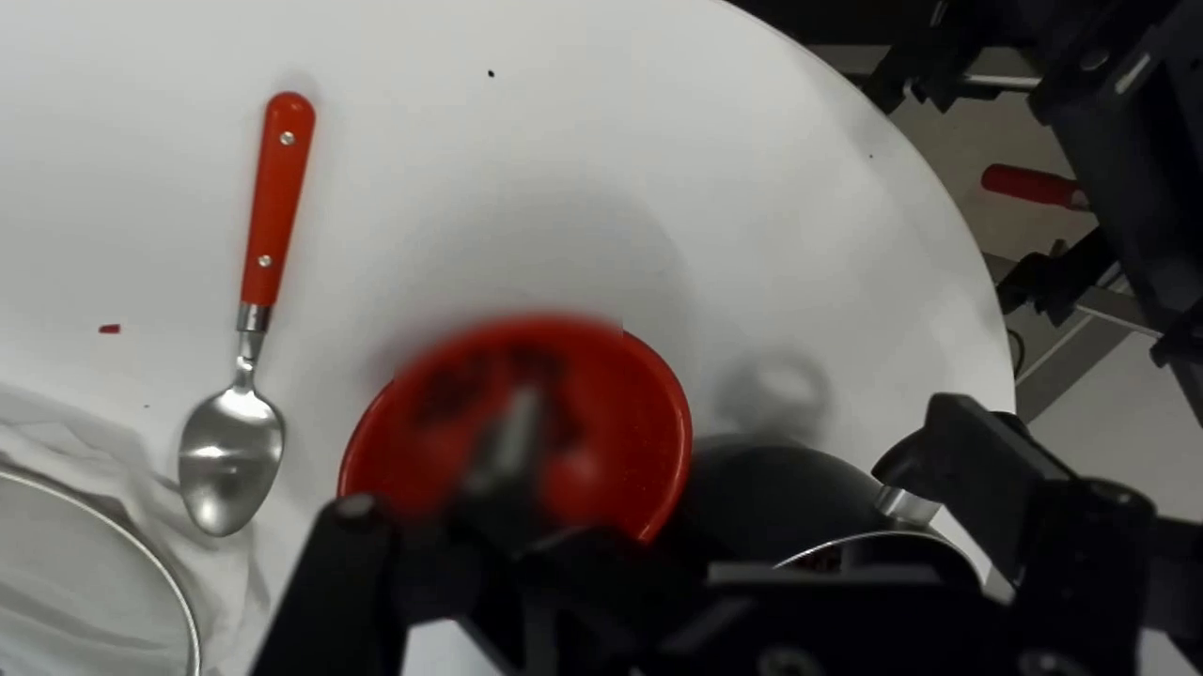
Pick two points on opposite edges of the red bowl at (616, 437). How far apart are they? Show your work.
Real span ≈ 15.4 cm
Opposite edges: (372, 402), (690, 438)
Span in pixels = √((690 − 372)² + (438 − 402)²) = 320 px
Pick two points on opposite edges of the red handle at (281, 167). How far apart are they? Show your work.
Real span ≈ 8.7 cm
Opposite edges: (259, 304), (294, 93)
Span in pixels = √((294 − 259)² + (304 − 93)²) = 214 px
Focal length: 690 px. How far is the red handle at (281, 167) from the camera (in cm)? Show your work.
Distance = focal length × real span ÷ span in pixels = 690 × 8.7 ÷ 214 = 28.1 cm
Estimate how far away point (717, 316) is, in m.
0.37
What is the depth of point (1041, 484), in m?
0.13
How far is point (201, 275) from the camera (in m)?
0.28
